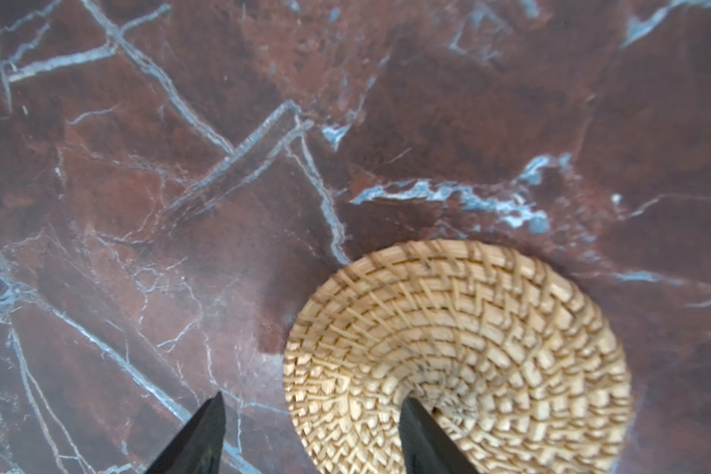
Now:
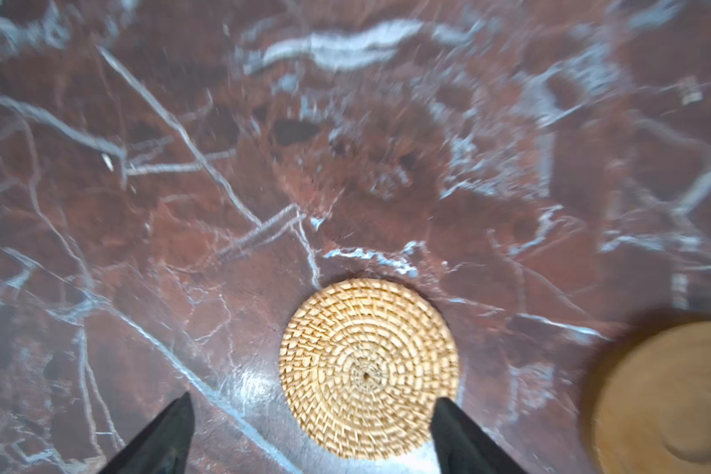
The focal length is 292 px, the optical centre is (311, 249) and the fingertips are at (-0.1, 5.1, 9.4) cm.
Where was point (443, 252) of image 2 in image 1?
[615, 174]
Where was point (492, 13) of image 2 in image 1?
out of view
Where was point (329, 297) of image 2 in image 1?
[365, 278]
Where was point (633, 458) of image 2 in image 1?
out of view
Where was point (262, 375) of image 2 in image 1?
[259, 400]
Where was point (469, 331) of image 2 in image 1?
[658, 337]
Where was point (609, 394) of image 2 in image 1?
out of view
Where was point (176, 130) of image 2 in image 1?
out of view
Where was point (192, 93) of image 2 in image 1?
out of view
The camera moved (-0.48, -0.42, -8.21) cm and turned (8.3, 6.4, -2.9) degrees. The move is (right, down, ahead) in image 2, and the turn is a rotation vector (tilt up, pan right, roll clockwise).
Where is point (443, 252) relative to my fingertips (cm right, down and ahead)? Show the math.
In image 1: (615, 174)
Lens distortion: small
With the camera's turn undone = (615, 174) rotated by (-8.3, -6.4, 2.9) degrees = (551, 236)
Disparity in x = 551 - 443 = 108 px
Pixels from centre = 551 - 311 = 240 px
Depth = (focal length · move right - pixels from centre · move ahead) / disparity = (292 · (-0.48) - 240 · (-8.21)) / 108 = (-140.16 - (-1970.4)) / 108 = 1830.24 / 108 = 16.9 cm
Right of the camera = (x - centre x) · depth / focal length = (443 - 311) · 16.9 / 292 = 7.6 cm
Down from the camera = (y - centre y) · depth / focal length = (252 - 249) · 16.9 / 292 = 0.2 cm
From the fingertips = (right, down, depth) - fingertips = (7.6, 0.2, 16.9) - (-0.1, 5.1, 9.4) = (7.7, -4.9, 7.5) cm
Would the fingertips close on that exact spot? no
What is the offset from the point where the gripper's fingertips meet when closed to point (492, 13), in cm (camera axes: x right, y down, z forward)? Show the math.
In image 1: out of view, so can't triangulate
Depth by eye ≈ 15.4 cm
Right of the camera ≈ 9.6 cm
Down from the camera ≈ -11.7 cm
From the fingertips = (right, down, depth) - fingertips = (9.6, -11.7, 15.4) - (-0.1, 5.1, 9.4) = (9.7, -16.8, 6.0) cm
Would the fingertips close on that exact spot? no
